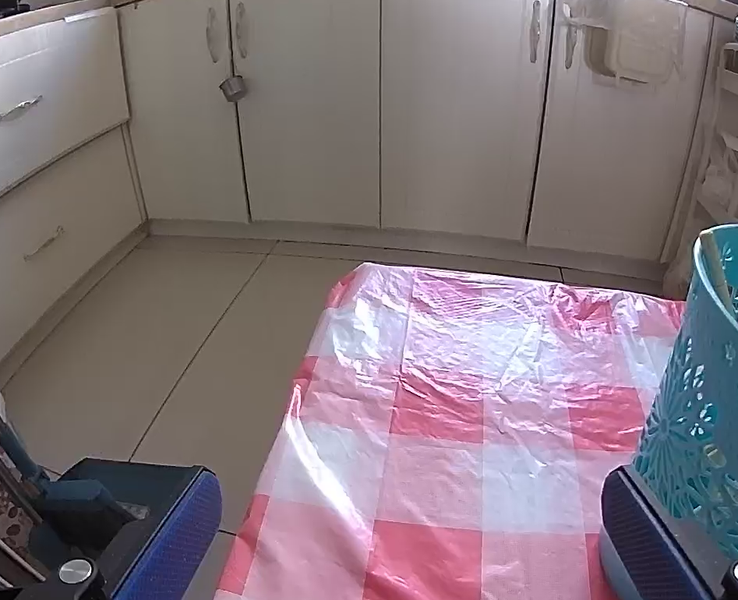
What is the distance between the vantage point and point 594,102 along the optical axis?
0.906m

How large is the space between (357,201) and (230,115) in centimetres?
39.8

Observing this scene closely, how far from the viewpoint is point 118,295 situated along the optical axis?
117.3 centimetres

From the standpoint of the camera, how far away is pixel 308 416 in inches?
10.88

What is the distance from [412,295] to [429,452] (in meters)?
0.146

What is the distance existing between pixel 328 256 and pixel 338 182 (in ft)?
0.656

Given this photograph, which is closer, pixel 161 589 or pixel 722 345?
pixel 161 589

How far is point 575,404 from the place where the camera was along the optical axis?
28.1 centimetres

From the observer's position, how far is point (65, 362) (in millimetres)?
963

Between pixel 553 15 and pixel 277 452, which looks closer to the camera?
pixel 277 452

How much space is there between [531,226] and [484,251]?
0.142m

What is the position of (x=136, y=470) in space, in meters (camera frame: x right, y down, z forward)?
(-0.404, 0.281, 0.717)

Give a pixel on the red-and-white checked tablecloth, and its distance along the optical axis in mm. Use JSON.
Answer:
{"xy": [451, 570], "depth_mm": 197}

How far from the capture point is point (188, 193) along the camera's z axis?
4.221 ft

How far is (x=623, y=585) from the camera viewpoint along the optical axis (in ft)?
0.562

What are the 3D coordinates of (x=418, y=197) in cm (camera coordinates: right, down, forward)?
(11.8, -25.2, 115.7)

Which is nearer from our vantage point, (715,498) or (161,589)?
(161,589)

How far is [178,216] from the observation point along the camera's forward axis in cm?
134.5
